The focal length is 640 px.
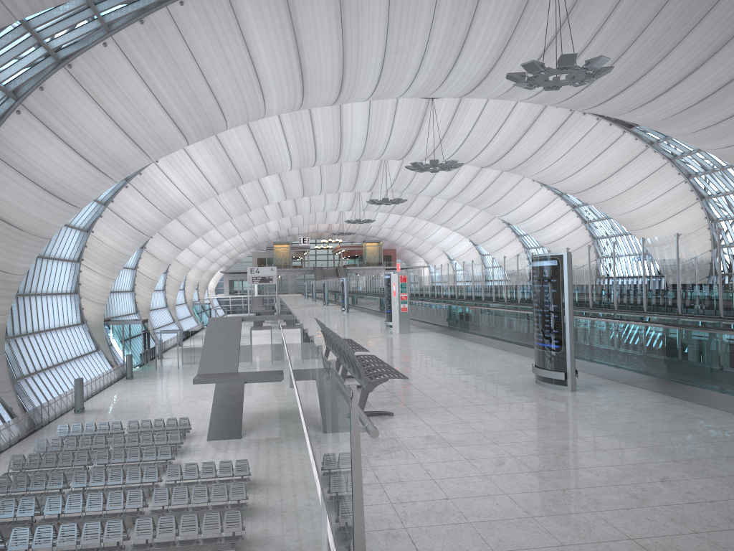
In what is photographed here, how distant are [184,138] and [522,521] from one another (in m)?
30.3

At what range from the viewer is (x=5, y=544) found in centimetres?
1549

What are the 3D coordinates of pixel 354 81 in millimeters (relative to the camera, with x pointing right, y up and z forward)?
(-619, 9562, 31349)

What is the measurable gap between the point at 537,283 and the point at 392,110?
3776 cm

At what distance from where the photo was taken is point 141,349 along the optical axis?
170ft

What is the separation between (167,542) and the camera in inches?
605

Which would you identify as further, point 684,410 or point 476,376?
point 476,376

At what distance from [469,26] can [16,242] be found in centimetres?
2261

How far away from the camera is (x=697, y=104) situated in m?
33.7

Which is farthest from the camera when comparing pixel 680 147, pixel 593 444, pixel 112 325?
pixel 112 325

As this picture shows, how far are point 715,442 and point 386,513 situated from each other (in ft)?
11.2

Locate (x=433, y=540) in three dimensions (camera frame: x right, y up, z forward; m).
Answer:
(0.39, -1.56, 3.75)

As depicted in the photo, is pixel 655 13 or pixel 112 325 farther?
pixel 112 325

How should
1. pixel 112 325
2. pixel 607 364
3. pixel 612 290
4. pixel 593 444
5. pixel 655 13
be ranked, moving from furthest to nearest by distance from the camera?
pixel 112 325 → pixel 655 13 → pixel 612 290 → pixel 607 364 → pixel 593 444

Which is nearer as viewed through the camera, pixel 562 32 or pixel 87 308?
pixel 562 32

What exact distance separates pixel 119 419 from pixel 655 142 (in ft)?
132

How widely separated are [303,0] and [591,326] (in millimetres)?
20320

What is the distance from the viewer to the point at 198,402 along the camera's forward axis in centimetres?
3654

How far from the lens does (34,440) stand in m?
28.1

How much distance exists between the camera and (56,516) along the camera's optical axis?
18535mm

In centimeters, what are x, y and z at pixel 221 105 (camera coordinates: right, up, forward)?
(-682, 792, 2971)

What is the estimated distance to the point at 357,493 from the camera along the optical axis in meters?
2.86

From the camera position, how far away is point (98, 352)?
156 ft
